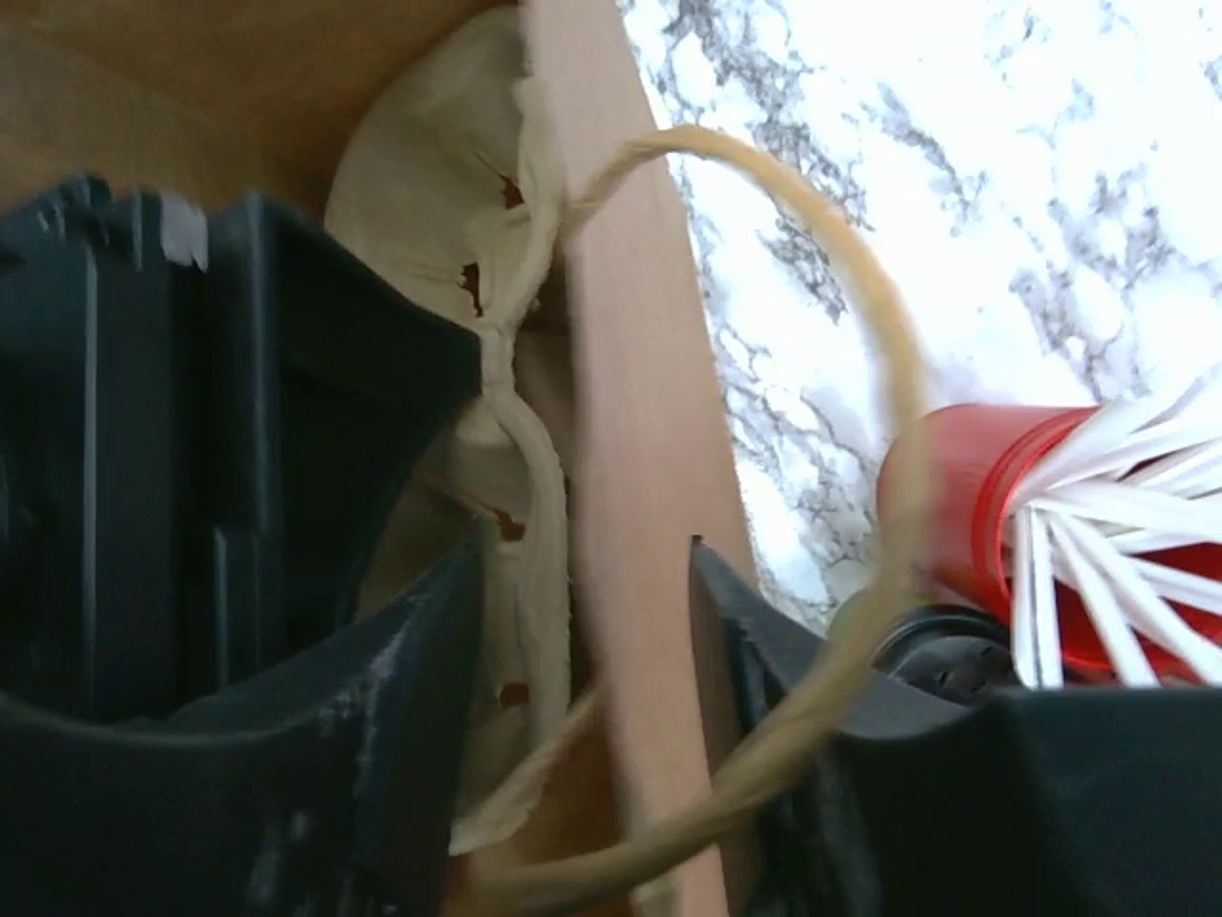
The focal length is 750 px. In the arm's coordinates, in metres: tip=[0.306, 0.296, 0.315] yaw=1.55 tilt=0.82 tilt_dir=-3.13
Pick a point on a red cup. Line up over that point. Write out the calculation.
Red cup: pixel (986, 447)
Spot straight below the gripper: (621, 467)
Offset right in the picture ~ 0.163 m
Offset up in the picture ~ 0.014 m
Picture right, in the arm's axes = (cos(yaw), sin(yaw)) = (cos(1.55), sin(1.55)) = (0.021, 1.000)
Picture up, in the arm's axes = (-sin(yaw), cos(yaw)) = (-1.000, 0.021)
Move = offset right * picture right + offset up * picture up = 0.163 * (0.021, 1.000) + 0.014 * (-1.000, 0.021) = (-0.011, 0.163) m
Goal = tip + move = (0.306, 0.296) + (-0.011, 0.163) = (0.295, 0.459) m
Distance to move = sqrt((-0.011)**2 + 0.163**2) = 0.163 m
Lined up before the move (within 0.02 m)? 0.163 >= 0.02, so no
